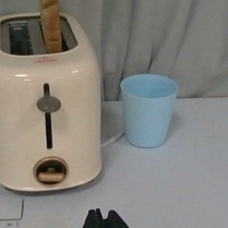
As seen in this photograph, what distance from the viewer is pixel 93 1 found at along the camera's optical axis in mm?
603

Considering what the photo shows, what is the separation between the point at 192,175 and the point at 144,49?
0.678 feet

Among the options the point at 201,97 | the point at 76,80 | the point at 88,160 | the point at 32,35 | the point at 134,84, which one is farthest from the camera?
the point at 201,97

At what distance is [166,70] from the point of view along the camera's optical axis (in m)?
0.692

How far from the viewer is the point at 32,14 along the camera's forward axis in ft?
1.959

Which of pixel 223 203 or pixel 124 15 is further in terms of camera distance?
pixel 124 15

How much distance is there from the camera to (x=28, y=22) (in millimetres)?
583

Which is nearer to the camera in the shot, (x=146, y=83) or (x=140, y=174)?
(x=140, y=174)

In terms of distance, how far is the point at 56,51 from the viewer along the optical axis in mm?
499

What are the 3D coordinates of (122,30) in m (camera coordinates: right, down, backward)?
(0.011, -0.124, -0.651)

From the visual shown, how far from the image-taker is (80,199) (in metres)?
0.508

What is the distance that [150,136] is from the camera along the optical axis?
0.602 metres

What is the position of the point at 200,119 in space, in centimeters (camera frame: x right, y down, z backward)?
(13.0, 0.9, -69.2)

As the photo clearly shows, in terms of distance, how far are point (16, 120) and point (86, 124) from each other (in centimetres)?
7.8

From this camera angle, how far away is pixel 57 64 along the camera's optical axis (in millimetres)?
451

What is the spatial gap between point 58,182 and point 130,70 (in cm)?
26.1

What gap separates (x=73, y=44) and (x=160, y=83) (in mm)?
167
